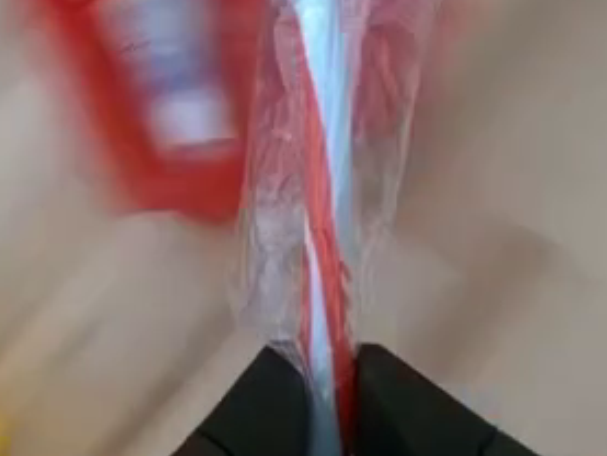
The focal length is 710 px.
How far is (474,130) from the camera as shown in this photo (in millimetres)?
250

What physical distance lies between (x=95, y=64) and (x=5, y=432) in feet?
0.464

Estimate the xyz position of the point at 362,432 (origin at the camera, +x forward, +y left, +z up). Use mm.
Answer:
(89, -7, -26)

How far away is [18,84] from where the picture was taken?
1.010 ft

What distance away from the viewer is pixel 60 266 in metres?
0.269

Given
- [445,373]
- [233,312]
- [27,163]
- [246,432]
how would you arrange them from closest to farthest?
[246,432] → [445,373] → [233,312] → [27,163]

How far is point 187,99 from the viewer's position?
26.1cm

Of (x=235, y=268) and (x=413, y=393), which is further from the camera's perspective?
(x=235, y=268)

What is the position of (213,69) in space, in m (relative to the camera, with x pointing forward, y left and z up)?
(0.267, 0.034, 0.059)

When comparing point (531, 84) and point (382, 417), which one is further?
point (531, 84)

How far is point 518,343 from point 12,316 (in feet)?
0.601

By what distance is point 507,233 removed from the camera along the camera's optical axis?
234 millimetres

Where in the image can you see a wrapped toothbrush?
(312, 187)

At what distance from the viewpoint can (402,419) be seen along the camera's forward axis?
0.256 feet

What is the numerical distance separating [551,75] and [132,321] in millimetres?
170

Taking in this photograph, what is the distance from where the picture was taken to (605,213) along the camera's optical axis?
0.229m

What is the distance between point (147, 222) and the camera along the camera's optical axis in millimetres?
266

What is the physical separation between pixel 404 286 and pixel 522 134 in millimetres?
66
